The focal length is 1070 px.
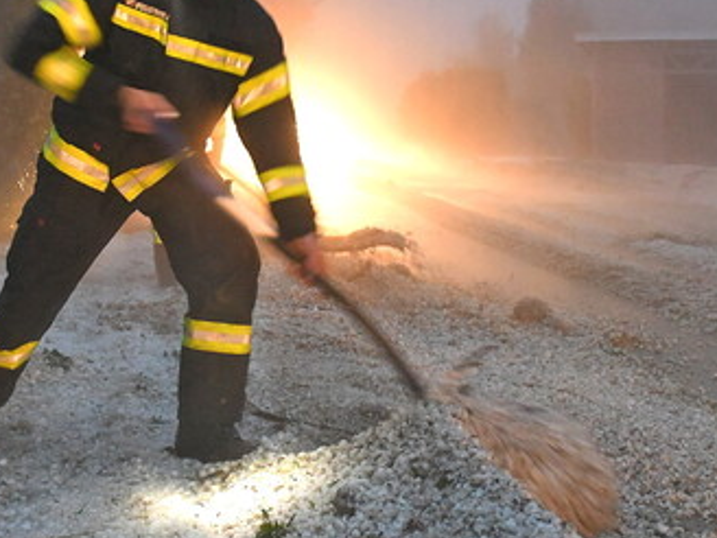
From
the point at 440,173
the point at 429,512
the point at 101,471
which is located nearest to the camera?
the point at 429,512

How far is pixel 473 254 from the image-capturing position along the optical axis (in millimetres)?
9521

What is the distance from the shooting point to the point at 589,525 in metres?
3.33

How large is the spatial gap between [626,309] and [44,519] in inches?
189

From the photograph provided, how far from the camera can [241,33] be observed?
357 centimetres

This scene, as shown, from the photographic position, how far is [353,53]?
4695 centimetres

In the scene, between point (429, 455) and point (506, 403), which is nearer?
point (429, 455)

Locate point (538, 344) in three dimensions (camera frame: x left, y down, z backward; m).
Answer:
(-1.01, 0.42, -6.00)

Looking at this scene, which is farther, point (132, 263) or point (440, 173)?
point (440, 173)

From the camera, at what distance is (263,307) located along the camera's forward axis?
633 centimetres

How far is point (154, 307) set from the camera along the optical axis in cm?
606

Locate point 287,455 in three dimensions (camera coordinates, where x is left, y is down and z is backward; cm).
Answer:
(23, 63, -370)

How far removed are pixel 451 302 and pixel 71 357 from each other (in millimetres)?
2914

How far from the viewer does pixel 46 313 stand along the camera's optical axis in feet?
12.1

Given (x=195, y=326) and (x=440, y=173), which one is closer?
(x=195, y=326)

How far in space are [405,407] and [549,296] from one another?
396 centimetres

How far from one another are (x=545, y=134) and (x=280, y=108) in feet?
100

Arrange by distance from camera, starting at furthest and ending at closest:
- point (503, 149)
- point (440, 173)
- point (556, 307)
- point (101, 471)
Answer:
point (503, 149) → point (440, 173) → point (556, 307) → point (101, 471)

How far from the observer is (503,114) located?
34164mm

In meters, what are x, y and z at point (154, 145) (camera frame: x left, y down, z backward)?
(0.67, -0.41, -3.57)

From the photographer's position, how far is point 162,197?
3638 mm

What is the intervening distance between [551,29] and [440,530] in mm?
39669

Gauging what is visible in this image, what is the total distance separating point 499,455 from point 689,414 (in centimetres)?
174
